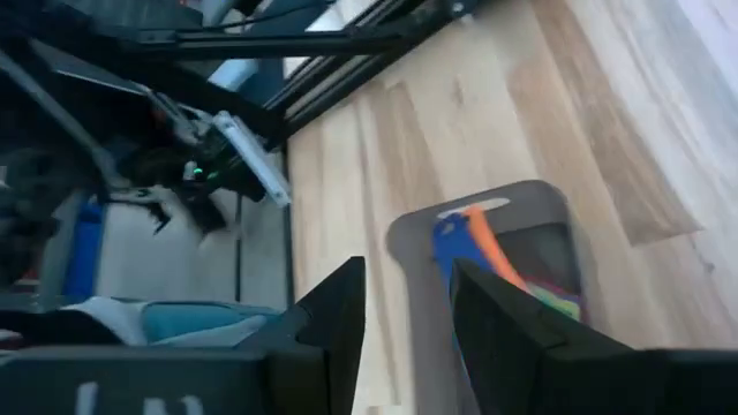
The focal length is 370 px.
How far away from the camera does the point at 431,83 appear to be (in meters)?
0.416

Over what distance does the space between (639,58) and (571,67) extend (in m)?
0.049

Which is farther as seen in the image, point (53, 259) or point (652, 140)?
point (53, 259)

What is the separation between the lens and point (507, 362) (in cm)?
7.0

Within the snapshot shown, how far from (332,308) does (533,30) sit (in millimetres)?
372

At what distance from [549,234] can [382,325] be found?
186 millimetres

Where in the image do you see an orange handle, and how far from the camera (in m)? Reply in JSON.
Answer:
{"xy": [490, 251], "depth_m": 0.258}

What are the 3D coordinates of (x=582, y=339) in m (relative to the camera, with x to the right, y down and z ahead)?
(0.034, 0.021, 0.060)

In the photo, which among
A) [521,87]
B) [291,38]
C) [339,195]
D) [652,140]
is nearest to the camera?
[652,140]

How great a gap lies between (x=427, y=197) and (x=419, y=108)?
0.352 feet

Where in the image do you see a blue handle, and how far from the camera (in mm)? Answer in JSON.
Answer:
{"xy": [447, 248], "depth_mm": 287}

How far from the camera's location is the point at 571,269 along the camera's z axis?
0.283 m

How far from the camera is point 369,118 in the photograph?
1.539ft

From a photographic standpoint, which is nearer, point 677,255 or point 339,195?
point 677,255

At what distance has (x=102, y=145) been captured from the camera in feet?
1.884

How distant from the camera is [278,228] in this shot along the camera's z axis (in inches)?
21.73

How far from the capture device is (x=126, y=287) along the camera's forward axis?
2759mm

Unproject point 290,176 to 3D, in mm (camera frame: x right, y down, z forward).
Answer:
(-125, -51, 554)

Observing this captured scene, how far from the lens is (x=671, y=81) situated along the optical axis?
26.8 cm
